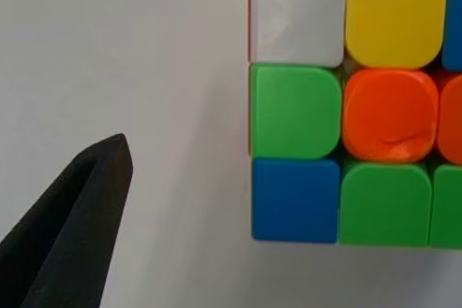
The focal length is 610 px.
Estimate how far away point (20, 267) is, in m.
0.087
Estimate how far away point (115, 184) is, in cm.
11.3
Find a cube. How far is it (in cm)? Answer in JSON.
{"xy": [297, 184], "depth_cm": 12.2}
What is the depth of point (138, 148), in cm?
18.4
